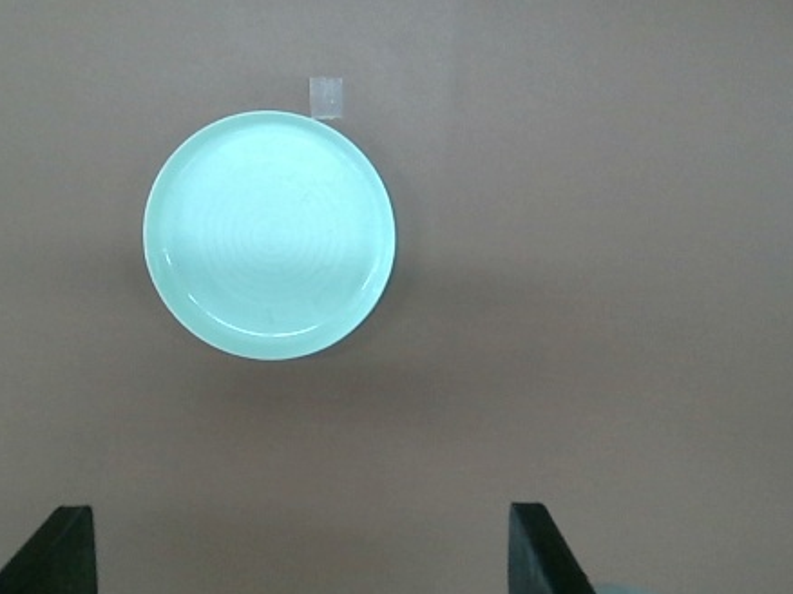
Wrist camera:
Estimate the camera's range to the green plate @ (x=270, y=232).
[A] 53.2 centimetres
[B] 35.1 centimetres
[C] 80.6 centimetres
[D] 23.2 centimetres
[A] 53.2 centimetres

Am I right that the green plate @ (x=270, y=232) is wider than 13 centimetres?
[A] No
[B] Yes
[B] Yes

